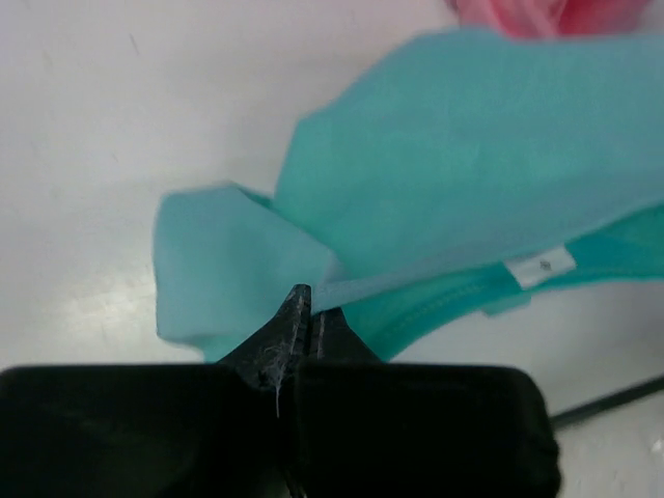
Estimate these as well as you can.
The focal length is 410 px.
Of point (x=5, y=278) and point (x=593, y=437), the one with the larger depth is point (x=593, y=437).
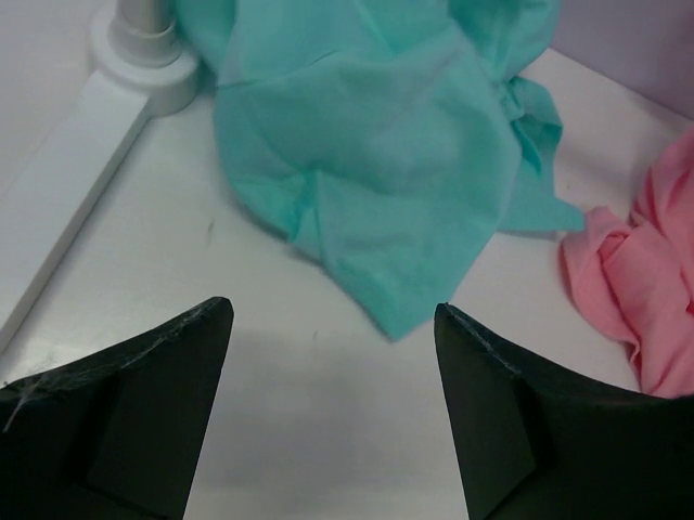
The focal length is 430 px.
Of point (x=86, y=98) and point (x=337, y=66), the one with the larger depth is point (x=86, y=98).
